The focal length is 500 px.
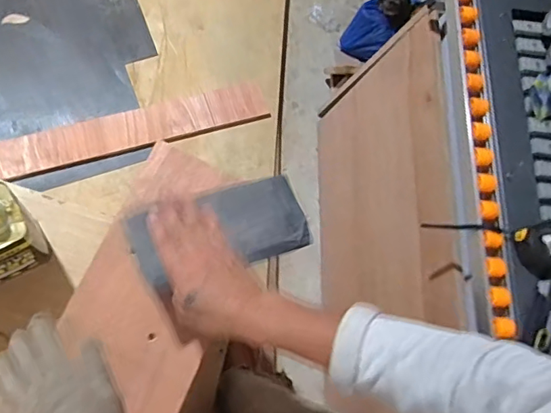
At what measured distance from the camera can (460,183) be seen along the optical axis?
1.000 m

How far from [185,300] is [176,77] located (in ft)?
3.766

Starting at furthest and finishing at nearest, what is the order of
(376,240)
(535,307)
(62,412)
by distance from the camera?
(376,240)
(535,307)
(62,412)

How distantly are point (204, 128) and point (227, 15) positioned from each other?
1.327 ft

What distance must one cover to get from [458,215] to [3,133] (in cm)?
117.5

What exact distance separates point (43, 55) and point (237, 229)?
113.5 cm

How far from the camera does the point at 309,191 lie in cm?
158.7

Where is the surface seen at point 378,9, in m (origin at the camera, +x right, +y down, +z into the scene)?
(0.314, -0.635, 1.650)

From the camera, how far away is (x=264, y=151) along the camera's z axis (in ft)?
5.056

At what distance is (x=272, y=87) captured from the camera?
157.9 cm

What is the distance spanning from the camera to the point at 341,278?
134.9 centimetres

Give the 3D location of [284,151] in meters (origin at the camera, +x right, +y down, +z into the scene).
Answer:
(0.017, -0.179, 1.607)

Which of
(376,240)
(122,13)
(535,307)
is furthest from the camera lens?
(122,13)

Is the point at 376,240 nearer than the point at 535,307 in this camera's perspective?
No

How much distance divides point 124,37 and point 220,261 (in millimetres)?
1201

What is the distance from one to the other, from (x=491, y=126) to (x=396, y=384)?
603 millimetres

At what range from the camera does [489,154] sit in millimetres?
885

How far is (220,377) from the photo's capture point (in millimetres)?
933

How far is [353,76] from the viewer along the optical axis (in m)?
1.465

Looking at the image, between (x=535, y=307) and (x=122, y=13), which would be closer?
(x=535, y=307)

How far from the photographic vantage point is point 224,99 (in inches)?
59.93

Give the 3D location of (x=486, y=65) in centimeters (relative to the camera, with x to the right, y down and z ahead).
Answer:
(35.3, -24.6, 93.1)
